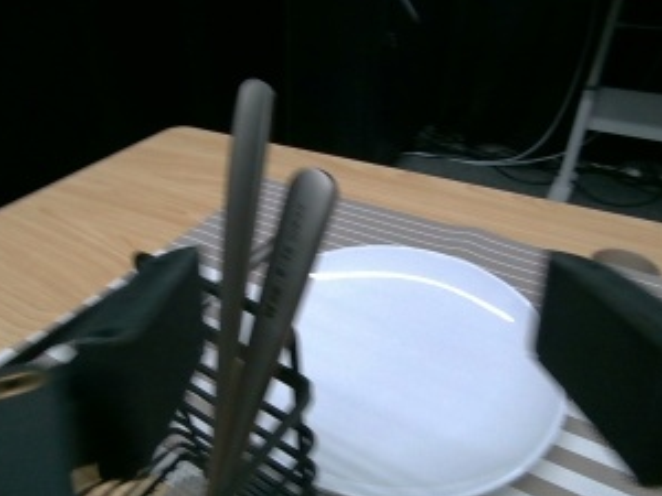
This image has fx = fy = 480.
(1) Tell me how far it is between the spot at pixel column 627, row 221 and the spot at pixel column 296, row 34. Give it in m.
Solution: Close to 1.223 metres.
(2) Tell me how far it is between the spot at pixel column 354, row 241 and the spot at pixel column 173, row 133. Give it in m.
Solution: Close to 0.346 metres.
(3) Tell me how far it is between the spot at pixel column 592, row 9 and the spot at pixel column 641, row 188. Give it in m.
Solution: Close to 0.648 metres.
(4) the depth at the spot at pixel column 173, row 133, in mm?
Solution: 630 millimetres.
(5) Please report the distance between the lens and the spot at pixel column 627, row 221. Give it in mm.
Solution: Close to 432 millimetres.
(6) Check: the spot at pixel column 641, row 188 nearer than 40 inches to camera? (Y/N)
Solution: N
